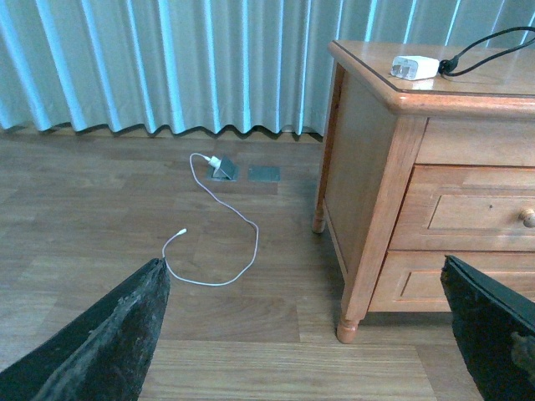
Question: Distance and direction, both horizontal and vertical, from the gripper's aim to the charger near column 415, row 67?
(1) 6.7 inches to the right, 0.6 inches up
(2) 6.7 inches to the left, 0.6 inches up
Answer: (1) 6.7 inches to the right, 0.6 inches up

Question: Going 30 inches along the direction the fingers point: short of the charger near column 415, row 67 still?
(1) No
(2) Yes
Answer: (1) No

